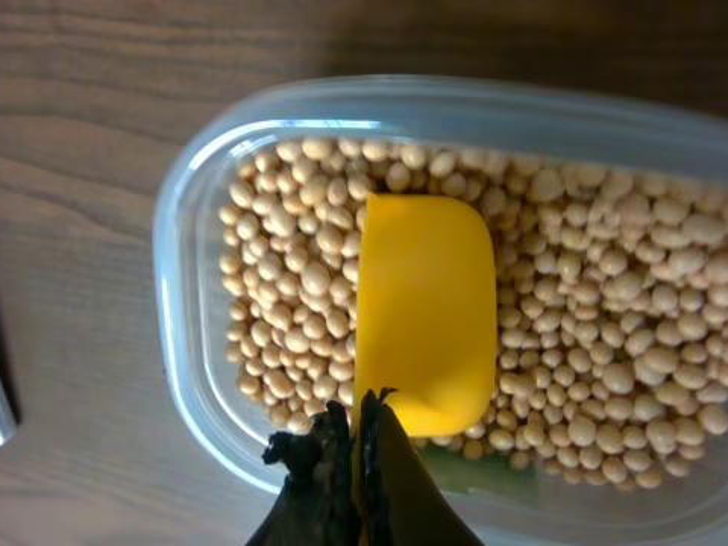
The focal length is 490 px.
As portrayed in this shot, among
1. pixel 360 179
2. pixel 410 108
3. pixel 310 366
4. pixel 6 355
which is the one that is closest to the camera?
pixel 410 108

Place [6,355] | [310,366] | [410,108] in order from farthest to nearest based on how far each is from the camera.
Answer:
[6,355] → [310,366] → [410,108]

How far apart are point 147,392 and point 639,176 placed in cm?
23.4

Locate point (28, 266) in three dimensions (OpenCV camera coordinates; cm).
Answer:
(-16.3, -0.3, 22.9)

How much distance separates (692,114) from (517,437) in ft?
0.37

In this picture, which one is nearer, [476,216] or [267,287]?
[476,216]

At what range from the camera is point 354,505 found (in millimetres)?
66

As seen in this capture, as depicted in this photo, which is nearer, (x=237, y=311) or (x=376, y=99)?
(x=376, y=99)

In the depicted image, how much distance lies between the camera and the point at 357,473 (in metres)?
0.07

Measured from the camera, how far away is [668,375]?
134mm

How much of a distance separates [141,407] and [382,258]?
0.647 ft

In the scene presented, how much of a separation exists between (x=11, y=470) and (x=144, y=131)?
0.25 metres

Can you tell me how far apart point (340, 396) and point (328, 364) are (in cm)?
1.0

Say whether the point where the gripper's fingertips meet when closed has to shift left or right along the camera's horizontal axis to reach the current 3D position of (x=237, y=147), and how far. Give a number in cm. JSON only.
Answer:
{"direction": "left", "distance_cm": 2.6}

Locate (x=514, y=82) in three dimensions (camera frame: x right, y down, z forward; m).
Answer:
(0.048, -0.061, 0.158)

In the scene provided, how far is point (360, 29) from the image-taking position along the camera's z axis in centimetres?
16.1

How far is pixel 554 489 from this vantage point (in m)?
0.15

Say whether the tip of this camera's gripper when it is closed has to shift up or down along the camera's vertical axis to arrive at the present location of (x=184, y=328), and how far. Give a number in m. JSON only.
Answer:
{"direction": "up", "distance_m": 0.019}

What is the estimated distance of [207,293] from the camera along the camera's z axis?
0.461 ft

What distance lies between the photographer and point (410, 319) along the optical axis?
113mm

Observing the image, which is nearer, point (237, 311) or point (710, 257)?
point (710, 257)

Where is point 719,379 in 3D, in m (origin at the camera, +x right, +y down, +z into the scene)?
(0.089, 0.027, 0.127)

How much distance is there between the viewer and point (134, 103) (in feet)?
0.61

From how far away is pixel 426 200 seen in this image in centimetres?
12.2

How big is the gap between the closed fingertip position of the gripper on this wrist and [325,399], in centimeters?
5.6

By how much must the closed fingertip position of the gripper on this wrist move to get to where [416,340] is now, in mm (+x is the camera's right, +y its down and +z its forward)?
(17, -19, 18)

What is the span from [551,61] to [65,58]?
0.18m
